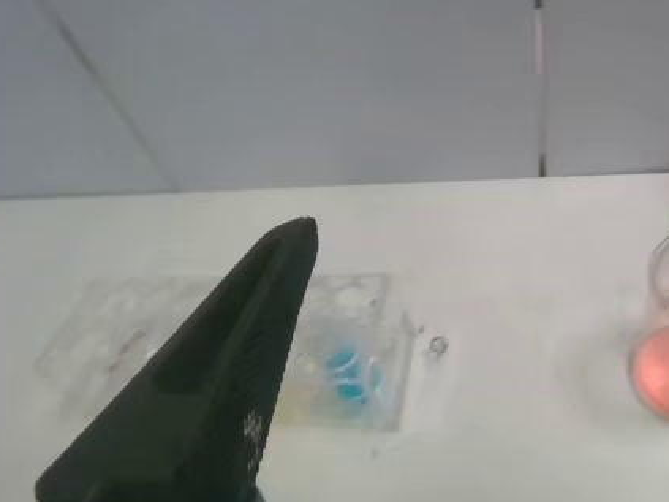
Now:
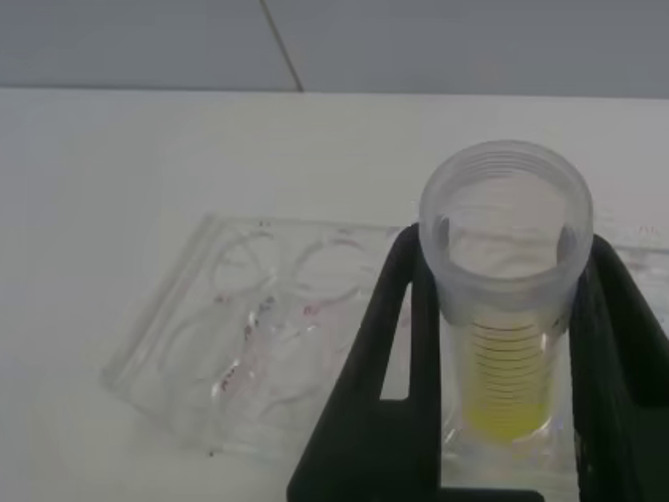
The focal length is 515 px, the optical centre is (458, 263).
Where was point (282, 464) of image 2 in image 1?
hidden
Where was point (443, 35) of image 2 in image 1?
[246, 157]
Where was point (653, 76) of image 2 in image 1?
[378, 171]
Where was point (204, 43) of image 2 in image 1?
[96, 170]
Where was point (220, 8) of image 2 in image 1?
[103, 150]
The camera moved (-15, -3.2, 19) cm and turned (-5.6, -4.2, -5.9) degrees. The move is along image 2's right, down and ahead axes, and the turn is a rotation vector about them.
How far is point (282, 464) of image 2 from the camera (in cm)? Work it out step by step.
Match in image 1: hidden, so can't triangulate
Depth ≈ 22.1 cm
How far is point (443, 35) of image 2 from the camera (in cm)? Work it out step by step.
Match in image 1: (246, 157)
Lens distortion: small
With the camera's turn undone = (246, 157) rotated by (5.6, 4.2, 5.9) degrees = (298, 87)
Shift in x = 298 − 443 = -145 px
Pixels from centre = 298 − 458 = -160 px
Depth = (focal length × move right − pixels from centre × move ahead) / shift = (515 × (-15) − (-160) × 19) / (-145) = (-7725 − (-3040)) / (-145) = -4685 / (-145) = 32.3 cm
